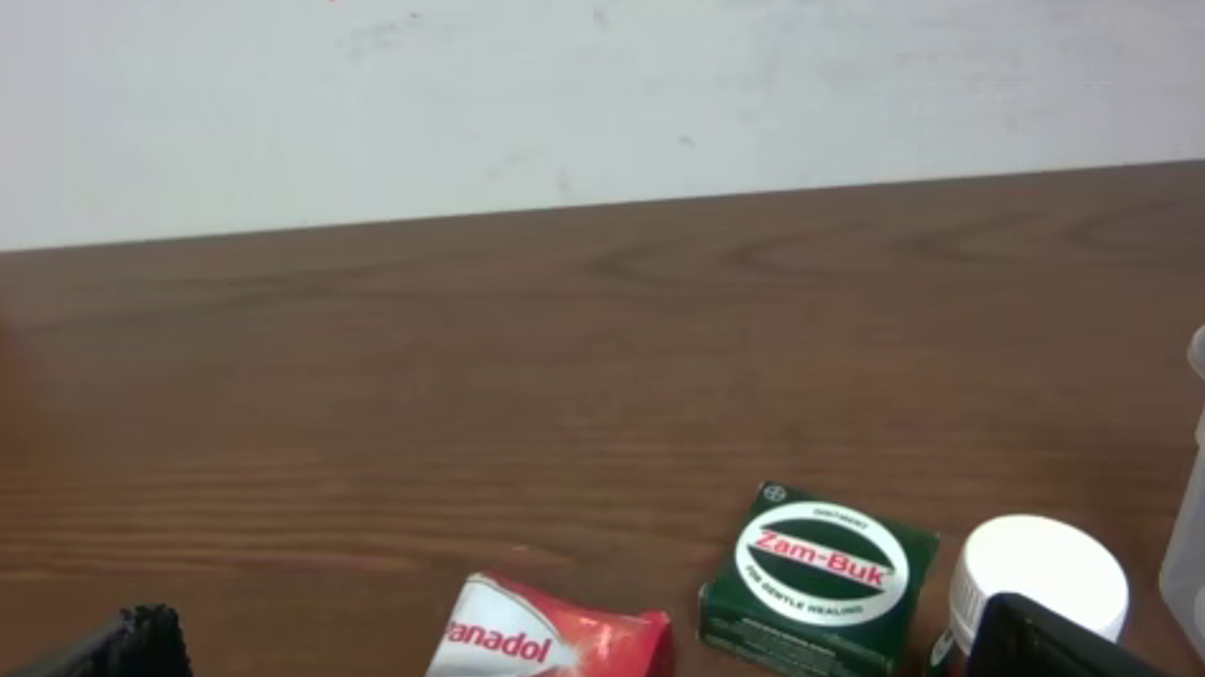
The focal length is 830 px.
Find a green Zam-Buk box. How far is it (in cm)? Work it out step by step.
Location: (811, 594)
Edge pixels: (730, 556), (908, 626)
Span in pixels = sqrt((908 - 730)**2 + (626 - 556)**2) = 191 px
True span ~ 5.9 cm
Depth = focal length * true span / span in pixels = 830 * 5.9 / 191 = 25.6 cm
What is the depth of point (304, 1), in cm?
56.6
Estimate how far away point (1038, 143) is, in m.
0.570
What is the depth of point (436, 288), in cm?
53.4
